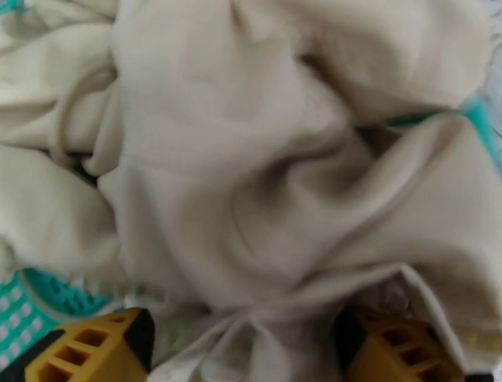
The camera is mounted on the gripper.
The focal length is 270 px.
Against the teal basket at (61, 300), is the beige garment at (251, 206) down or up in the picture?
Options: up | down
up
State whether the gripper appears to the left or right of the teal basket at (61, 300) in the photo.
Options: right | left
right
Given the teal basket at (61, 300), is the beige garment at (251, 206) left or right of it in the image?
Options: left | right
right
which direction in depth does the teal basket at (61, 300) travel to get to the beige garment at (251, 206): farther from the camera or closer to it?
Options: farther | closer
closer
